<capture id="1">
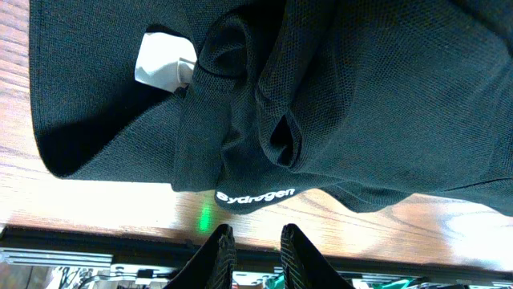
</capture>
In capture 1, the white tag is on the left.
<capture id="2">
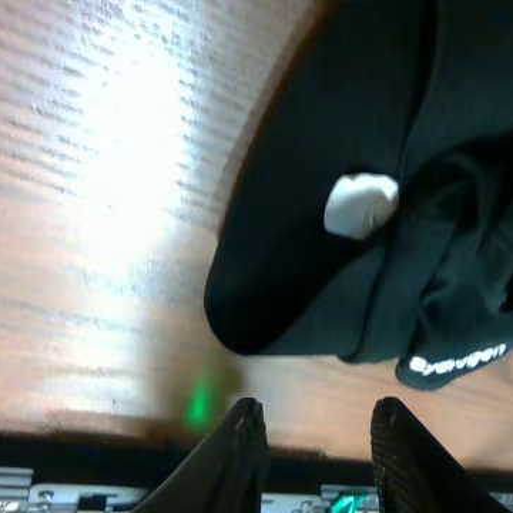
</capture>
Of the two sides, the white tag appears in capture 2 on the right.
